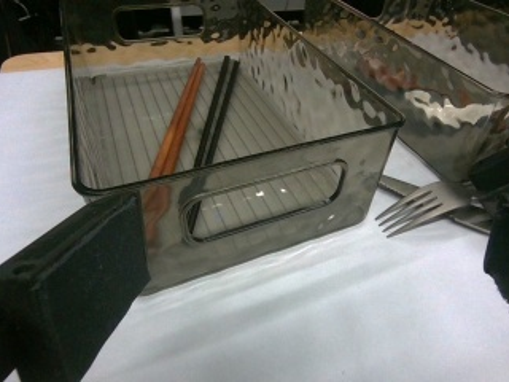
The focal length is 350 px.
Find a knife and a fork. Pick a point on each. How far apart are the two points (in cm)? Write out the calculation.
Knife: pixel (471, 217), depth ≈ 23.1 cm
Fork: pixel (441, 196), depth ≈ 22.3 cm
Difference across the image ≈ 2.8 cm
Depth difference = 23.1 − 22.3 = 0.8 cm
Distance = √(difference across the image² + depth difference²) = √(2.8² + 0.8²) = 2.9 cm
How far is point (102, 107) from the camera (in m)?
0.300
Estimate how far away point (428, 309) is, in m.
0.186
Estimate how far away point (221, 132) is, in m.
0.285
